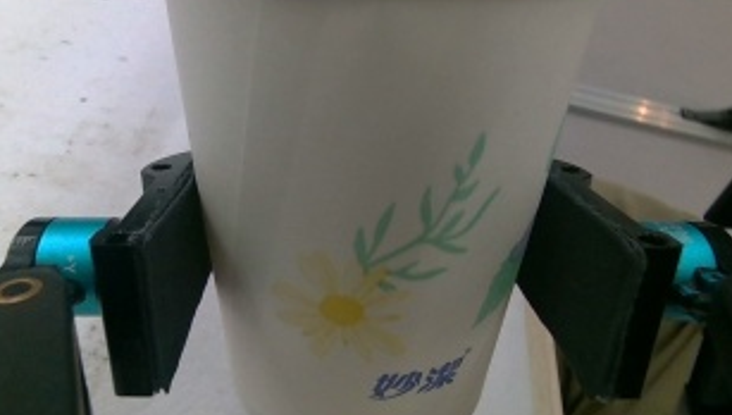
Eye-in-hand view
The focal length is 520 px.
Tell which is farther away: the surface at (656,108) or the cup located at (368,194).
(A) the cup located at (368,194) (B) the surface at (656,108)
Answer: B
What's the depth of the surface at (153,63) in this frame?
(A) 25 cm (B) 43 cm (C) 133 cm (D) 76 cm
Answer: A
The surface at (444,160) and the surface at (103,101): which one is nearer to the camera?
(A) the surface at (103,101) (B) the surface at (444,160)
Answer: B
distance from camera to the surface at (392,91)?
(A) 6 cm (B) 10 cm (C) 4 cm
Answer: A
